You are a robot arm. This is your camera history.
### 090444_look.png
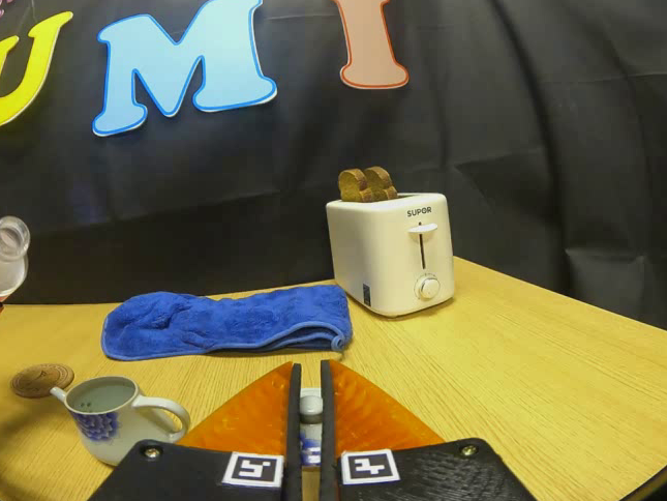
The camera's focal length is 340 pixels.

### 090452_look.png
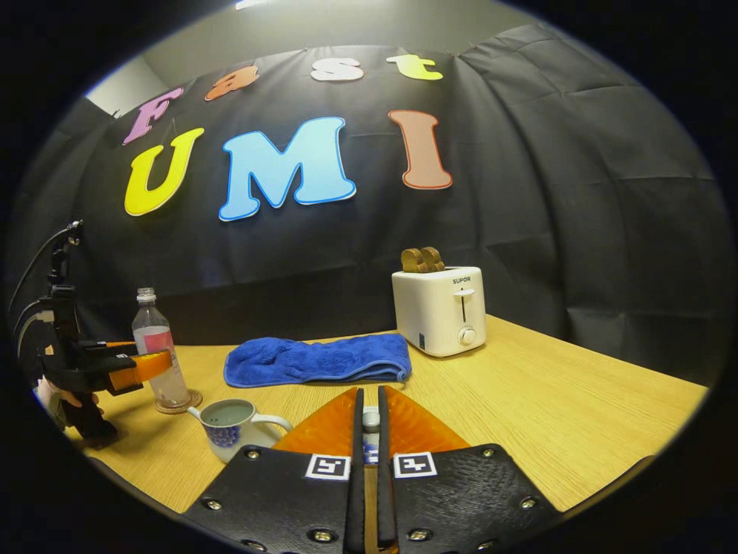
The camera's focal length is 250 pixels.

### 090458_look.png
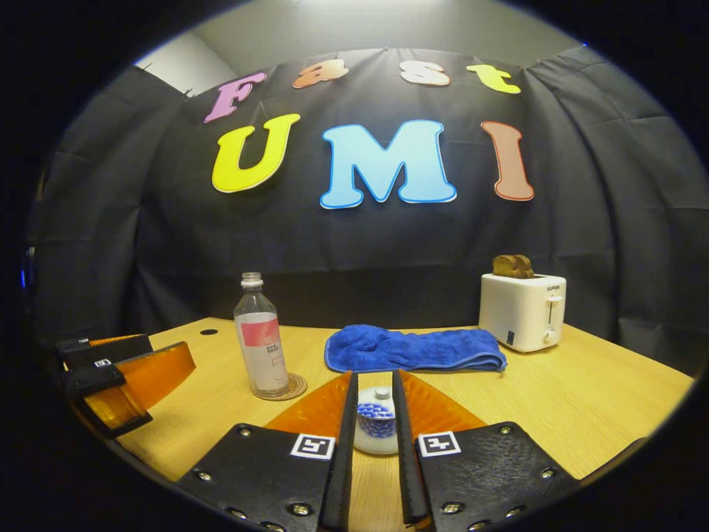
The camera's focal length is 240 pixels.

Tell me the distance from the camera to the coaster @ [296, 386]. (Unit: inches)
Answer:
12.9 in
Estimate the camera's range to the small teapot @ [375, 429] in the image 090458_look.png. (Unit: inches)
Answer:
6.4 in
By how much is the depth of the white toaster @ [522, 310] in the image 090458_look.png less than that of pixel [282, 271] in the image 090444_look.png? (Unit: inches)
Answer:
11.0 in
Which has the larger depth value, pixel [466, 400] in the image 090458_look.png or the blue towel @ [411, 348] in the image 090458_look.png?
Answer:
The blue towel @ [411, 348] in the image 090458_look.png
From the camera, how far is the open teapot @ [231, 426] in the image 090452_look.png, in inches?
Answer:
5.7 in
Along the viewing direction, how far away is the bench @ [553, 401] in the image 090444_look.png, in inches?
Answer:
7.7 in
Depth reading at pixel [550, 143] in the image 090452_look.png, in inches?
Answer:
17.5 in
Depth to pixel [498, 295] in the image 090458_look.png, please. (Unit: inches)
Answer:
18.6 in
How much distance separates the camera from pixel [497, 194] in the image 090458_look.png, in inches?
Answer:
22.9 in
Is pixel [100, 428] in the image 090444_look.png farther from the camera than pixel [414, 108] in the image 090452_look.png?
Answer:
Nope
